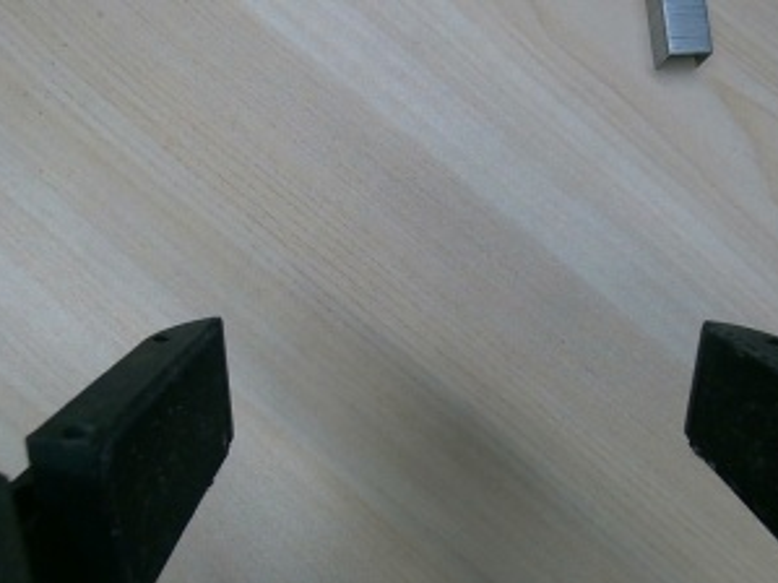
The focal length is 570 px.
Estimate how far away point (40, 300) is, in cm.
14.7
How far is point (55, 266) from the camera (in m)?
0.148
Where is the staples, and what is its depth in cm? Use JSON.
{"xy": [677, 29], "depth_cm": 15.2}
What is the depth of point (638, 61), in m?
0.159
